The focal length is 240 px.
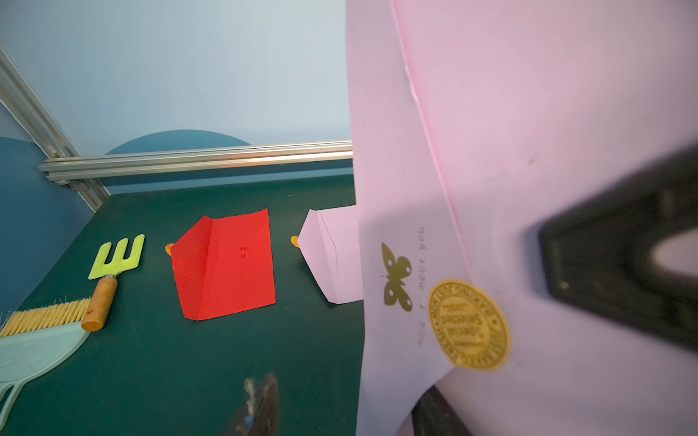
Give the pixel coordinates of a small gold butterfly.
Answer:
(397, 277)

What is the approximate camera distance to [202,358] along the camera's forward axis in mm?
310

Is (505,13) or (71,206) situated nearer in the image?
(505,13)

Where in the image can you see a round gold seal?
(468, 324)

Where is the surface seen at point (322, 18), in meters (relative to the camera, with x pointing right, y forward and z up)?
(-0.037, 0.423, 0.356)

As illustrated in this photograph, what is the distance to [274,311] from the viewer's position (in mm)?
352

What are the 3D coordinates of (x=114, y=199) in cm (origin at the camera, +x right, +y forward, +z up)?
(-49.7, 52.8, 7.9)

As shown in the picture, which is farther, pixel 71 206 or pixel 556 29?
pixel 71 206

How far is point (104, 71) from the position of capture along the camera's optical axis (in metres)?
0.417

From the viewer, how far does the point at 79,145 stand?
0.476m

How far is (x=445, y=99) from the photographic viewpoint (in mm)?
64

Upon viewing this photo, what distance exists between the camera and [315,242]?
0.429 m

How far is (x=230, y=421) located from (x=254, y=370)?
0.051 metres

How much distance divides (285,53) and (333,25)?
9.6cm

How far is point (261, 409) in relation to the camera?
0.242 feet

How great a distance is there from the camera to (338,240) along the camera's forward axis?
44.4 cm

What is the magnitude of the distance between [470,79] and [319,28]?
490 millimetres

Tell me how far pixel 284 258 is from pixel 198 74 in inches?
13.85

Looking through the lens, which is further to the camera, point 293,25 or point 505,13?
point 293,25
